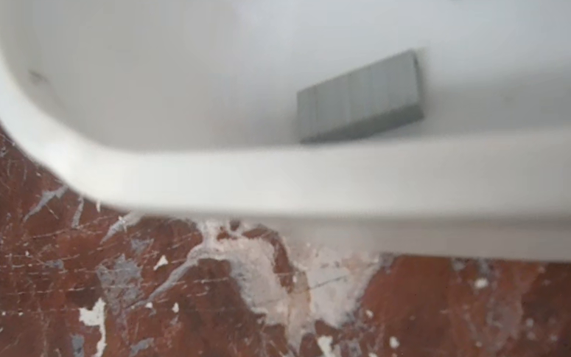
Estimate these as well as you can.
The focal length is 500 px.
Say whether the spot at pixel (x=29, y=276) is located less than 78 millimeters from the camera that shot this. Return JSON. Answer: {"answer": false}
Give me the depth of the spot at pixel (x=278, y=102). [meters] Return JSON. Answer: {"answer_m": 0.127}
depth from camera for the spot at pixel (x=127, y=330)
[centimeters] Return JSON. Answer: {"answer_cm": 13.3}
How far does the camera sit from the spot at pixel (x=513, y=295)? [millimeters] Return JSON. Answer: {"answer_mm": 93}
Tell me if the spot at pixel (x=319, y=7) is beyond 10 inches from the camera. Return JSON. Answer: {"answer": false}
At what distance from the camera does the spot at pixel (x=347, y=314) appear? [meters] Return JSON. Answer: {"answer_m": 0.106}
